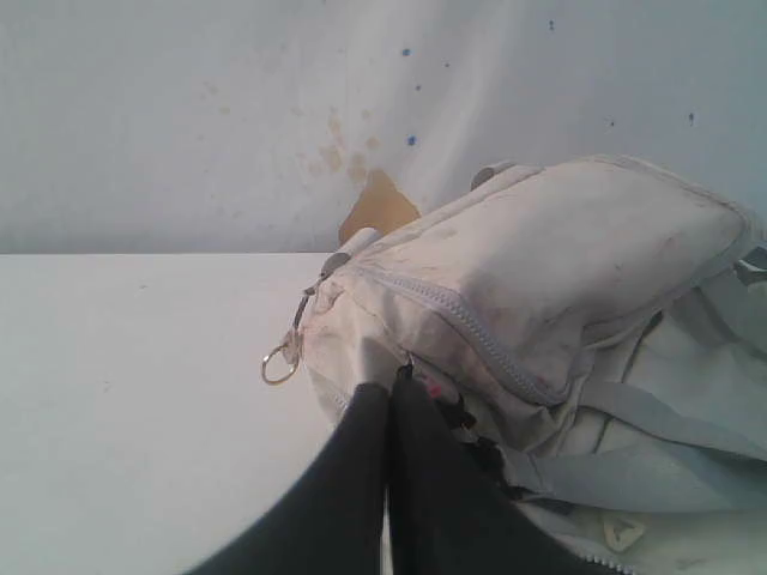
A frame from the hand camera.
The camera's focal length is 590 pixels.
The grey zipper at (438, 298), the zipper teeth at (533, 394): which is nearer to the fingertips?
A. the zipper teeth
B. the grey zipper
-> B
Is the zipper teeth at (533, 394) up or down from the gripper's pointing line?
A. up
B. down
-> B
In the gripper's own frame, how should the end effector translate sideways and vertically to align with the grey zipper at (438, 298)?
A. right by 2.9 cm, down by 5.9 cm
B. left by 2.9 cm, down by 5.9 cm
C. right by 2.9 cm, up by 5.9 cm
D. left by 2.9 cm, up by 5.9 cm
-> A
